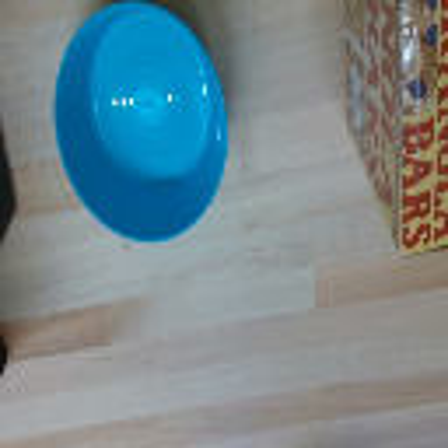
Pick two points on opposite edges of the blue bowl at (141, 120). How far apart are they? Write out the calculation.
Actual span ≈ 12.4 cm
Edges: (57, 122), (225, 122)
Span in pixels = 225 − 57 = 168 px
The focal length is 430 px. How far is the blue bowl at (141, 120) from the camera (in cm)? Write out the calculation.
Distance = focal length × actual span ÷ span in pixels = 430 × 12.4 ÷ 168 = 31.7 cm
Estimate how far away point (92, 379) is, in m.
0.435
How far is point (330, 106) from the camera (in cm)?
33.3
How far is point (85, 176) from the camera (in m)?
0.334
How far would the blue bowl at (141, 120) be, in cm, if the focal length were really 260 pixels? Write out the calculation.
Distance = focal length × actual span ÷ span in pixels = 260 × 12.4 ÷ 168 = 19.2 cm
